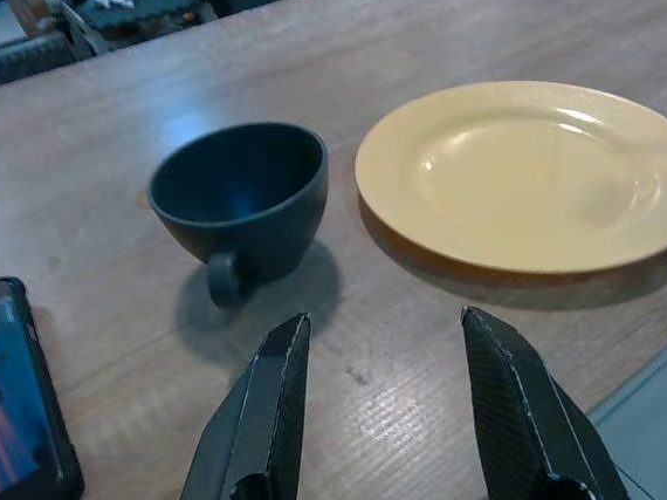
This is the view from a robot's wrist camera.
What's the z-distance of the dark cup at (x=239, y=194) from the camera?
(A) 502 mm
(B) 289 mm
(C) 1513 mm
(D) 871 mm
(B)
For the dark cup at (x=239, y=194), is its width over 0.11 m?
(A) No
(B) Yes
(A)
